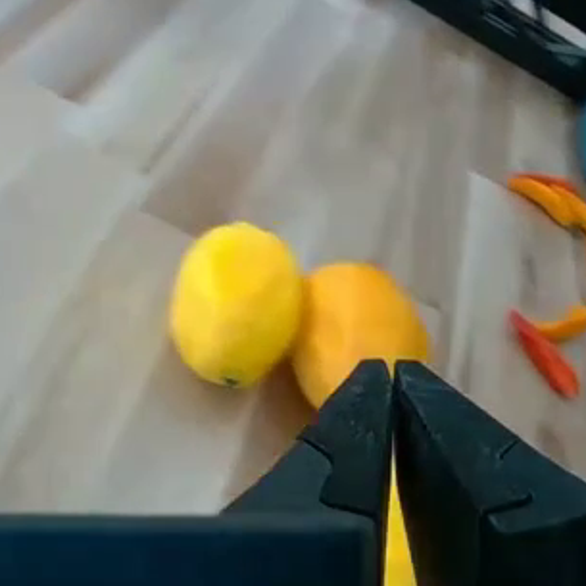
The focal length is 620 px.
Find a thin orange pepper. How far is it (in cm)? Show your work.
Pixel: (546, 356)
Opposite edges: (510, 311), (575, 394)
Span in pixels = sqrt((575 - 510)**2 + (394 - 311)**2) = 105 px
Physical span ~ 5.7 cm
Depth = focal length * physical span / span in pixels = 620 * 5.7 / 105 = 33.7 cm
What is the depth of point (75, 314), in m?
0.245
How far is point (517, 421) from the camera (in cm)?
31.7
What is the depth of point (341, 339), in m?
0.240
